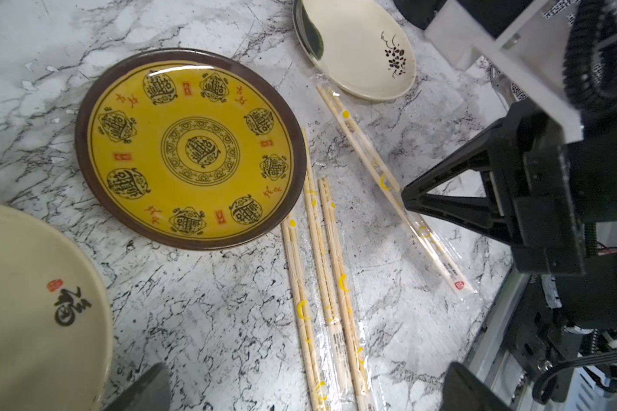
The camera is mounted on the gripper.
If this image were split down the middle into two tiles, which tile would lack the yellow plate at (x=189, y=137), right or left?
right
Measured horizontally, which side edge of the photo is a longer distance from the yellow plate at (x=189, y=137): right or left?
right
